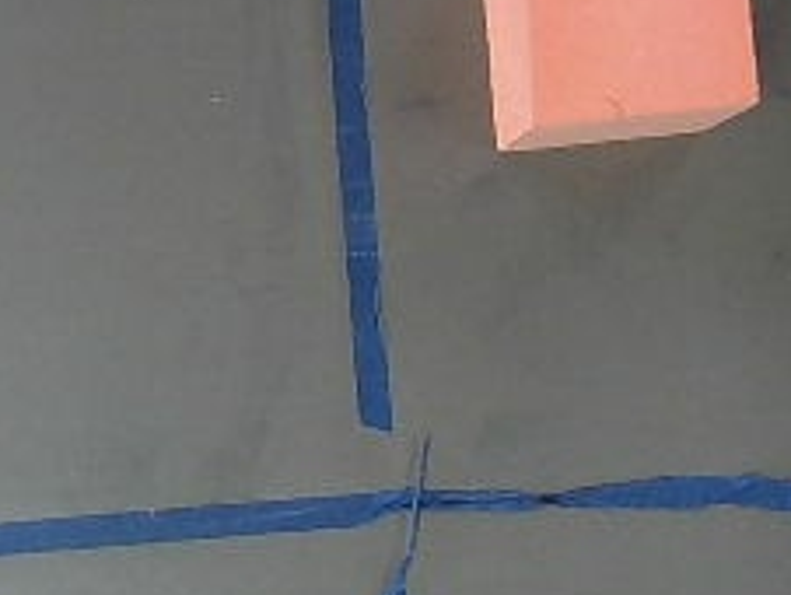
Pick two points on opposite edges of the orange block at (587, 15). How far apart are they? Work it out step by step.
Real size ~ 7.3 cm
Edges: (486, 25), (751, 1)
Apparent size = sqrt((751 - 486)**2 + (25 - 1)**2) = 266 px
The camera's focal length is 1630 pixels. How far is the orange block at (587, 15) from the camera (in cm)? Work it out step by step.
Depth = focal length * real size / apparent size = 1630 * 7.3 / 266 = 44.7 cm
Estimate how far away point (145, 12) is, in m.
0.481
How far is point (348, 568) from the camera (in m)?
0.492
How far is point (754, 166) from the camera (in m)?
0.486
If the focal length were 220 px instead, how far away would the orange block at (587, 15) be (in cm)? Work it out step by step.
Depth = focal length * real size / apparent size = 220 * 7.3 / 266 = 6.0 cm
